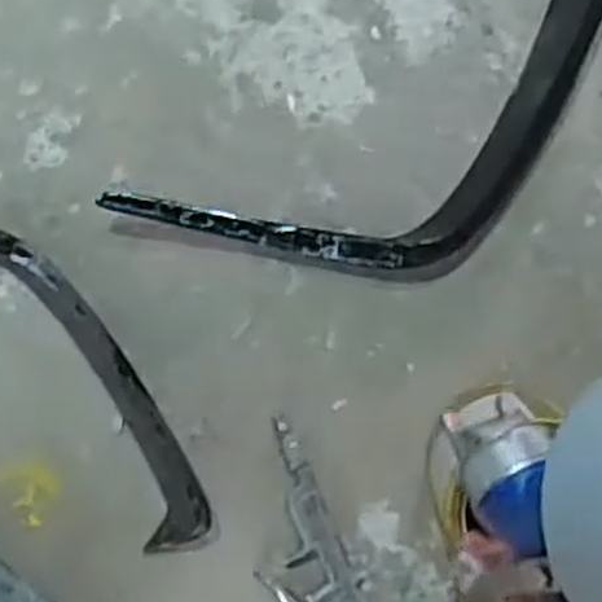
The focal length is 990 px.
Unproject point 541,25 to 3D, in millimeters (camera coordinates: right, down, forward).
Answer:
(161, -184, 648)

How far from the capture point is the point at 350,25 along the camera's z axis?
26.00 inches

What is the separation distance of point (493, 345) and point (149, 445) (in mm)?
236

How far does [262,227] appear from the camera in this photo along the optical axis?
0.655 meters

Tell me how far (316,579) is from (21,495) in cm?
20.6

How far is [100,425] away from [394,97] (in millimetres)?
294

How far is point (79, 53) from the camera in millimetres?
666

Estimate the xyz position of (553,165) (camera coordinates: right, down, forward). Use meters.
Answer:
(0.170, -0.091, 0.657)

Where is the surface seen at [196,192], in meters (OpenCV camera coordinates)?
(-0.071, -0.074, 0.675)

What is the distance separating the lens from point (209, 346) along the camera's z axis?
67.8 cm

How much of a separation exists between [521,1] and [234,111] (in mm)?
208

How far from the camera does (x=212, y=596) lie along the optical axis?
687 mm

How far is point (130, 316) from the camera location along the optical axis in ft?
2.241

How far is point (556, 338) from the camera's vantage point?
663 mm

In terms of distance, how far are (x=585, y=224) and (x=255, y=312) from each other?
231 mm

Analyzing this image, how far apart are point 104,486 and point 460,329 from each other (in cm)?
26.1

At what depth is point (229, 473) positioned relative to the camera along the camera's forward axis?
67.6 cm

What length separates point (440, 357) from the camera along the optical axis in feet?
2.180
